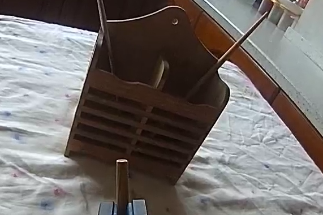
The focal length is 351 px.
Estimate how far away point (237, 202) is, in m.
0.428
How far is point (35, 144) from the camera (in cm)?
39.4
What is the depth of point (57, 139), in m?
0.413
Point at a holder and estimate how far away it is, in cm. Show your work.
Pixel: (147, 112)
Endpoints: (133, 167), (181, 7)
Span in pixels = √((181 − 133)² + (167 − 7)²) = 167 px
True span ≈ 18.8 cm
Depth = focal length × true span ÷ span in pixels = 351 × 18.8 ÷ 167 = 39.5 cm
